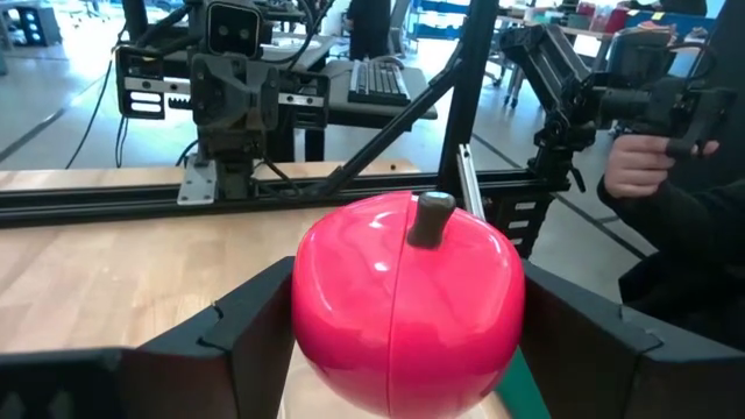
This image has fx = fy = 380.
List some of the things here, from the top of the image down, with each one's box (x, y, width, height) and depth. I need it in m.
computer keyboard: [348, 61, 63, 45]; 1.012 m
green object: [496, 348, 55, 71]; 0.341 m

